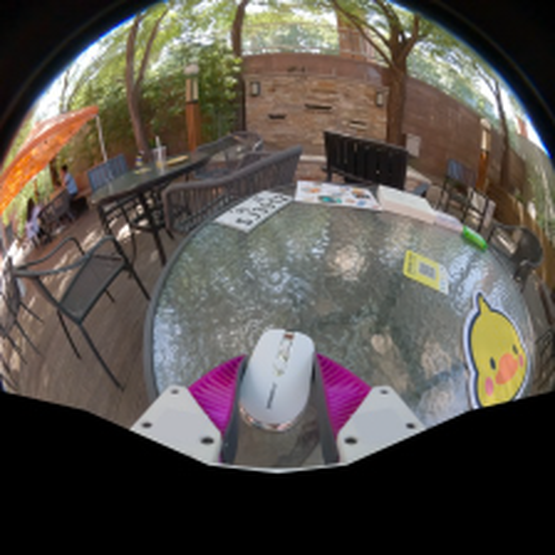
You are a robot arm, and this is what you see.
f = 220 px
> Which sits closer to the camera, point (x=405, y=325) or point (x=427, y=172), in this frame?
That's point (x=405, y=325).
> Please estimate how far point (x=424, y=335) lies from point (x=449, y=350).
Close to 4.8cm.
> How far from the camera would you say point (x=449, y=350) is?
20.5cm, roughly.
